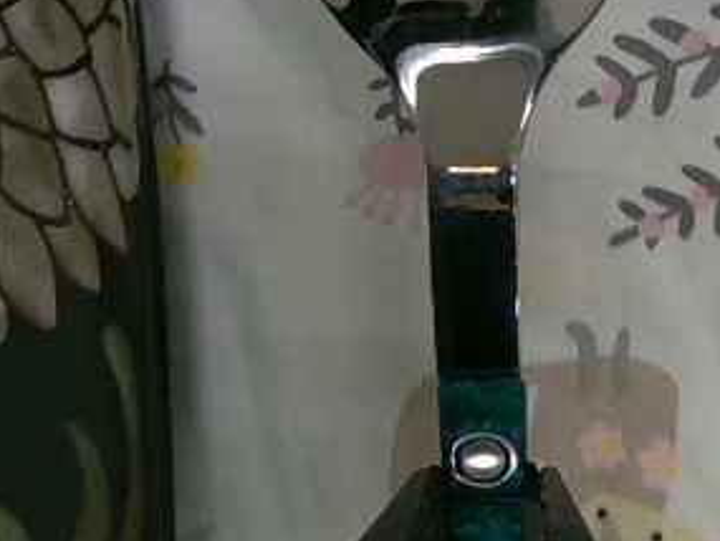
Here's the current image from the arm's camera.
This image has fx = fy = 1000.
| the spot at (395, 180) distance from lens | 17.5 cm. |
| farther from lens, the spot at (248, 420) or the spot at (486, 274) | The spot at (248, 420). |
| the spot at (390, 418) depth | 18.4 cm. |
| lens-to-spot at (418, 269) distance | 17.7 cm. |
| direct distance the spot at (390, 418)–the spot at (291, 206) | 4.2 cm. |
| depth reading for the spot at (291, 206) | 18.0 cm. |
